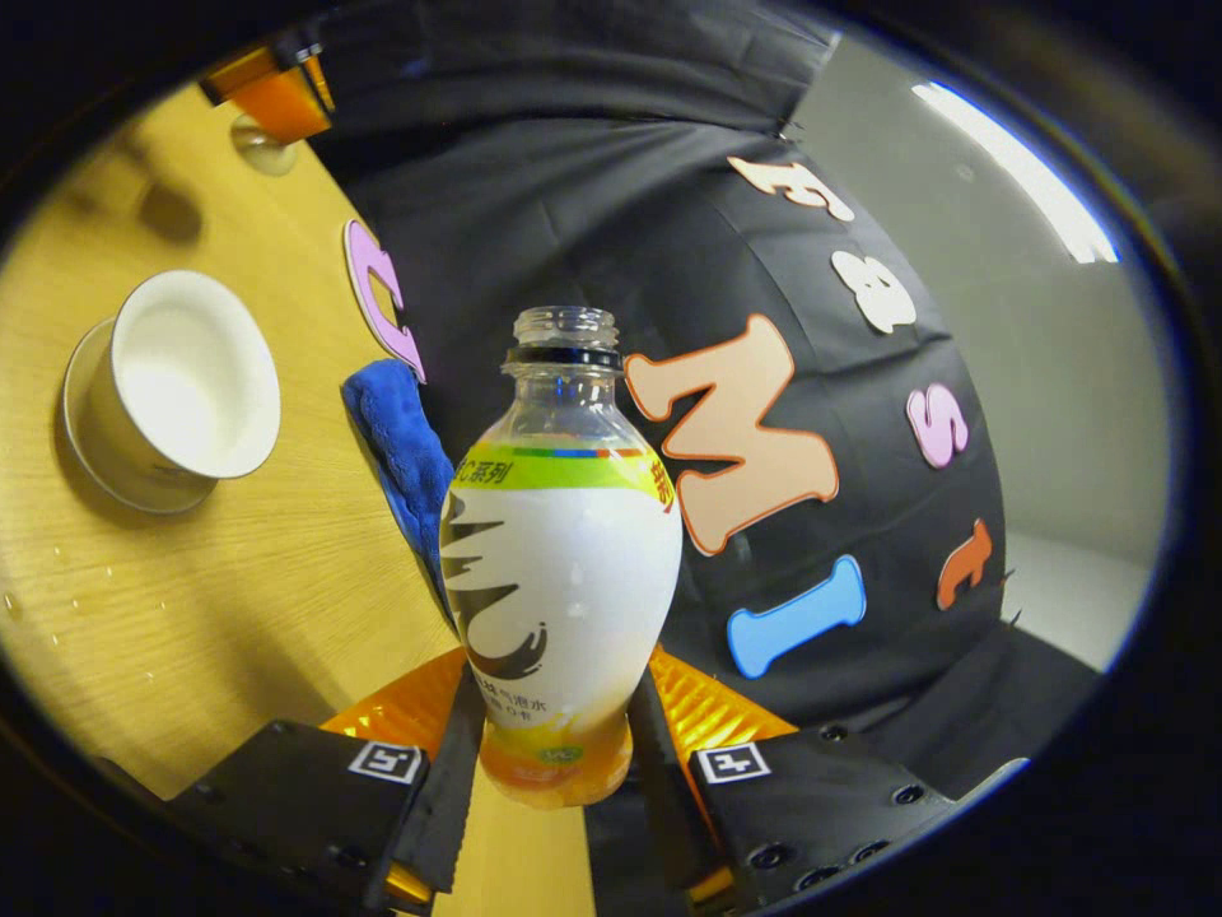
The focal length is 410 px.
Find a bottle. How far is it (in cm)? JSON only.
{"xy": [559, 524], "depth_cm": 7.5}
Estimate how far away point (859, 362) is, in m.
0.640
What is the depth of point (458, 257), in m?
0.711
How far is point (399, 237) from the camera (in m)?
0.694
